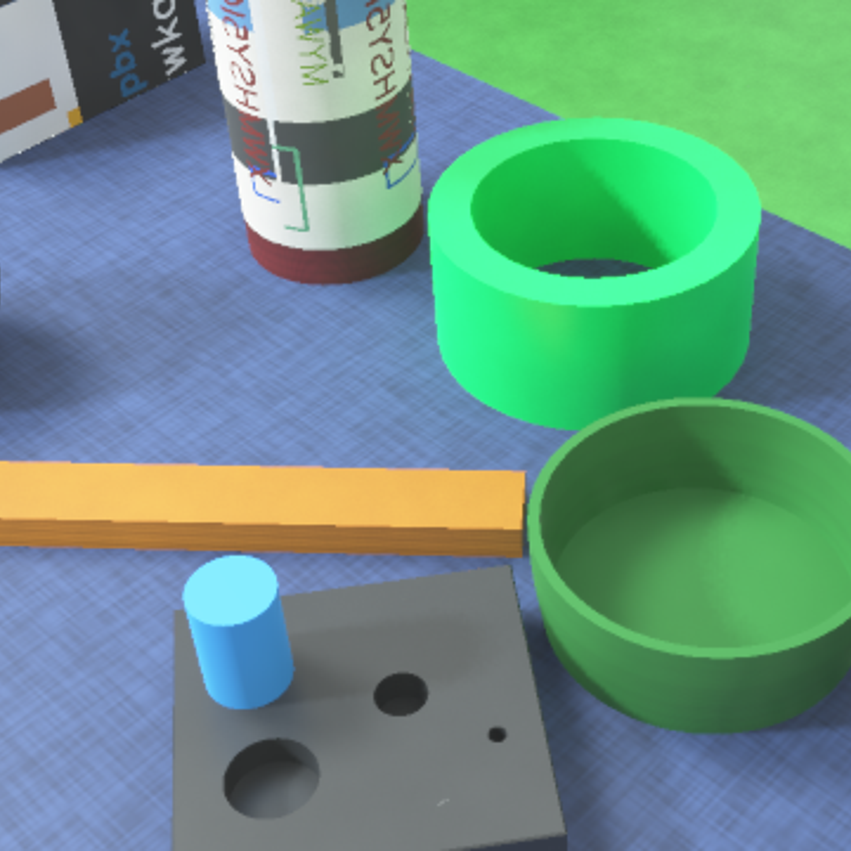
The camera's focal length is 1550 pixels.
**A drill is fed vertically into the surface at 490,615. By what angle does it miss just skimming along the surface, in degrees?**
90 deg

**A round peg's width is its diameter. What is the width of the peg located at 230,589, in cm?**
2.2 cm

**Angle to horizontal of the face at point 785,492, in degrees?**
82 deg

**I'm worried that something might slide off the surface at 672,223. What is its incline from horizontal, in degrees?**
90 deg

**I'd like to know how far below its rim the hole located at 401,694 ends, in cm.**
0.9 cm

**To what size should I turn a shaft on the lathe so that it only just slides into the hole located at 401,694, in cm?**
1.3 cm

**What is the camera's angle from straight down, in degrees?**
48 deg

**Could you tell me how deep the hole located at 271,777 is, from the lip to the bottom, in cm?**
0.9 cm

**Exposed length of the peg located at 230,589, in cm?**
3.1 cm

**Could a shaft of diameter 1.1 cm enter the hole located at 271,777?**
Yes

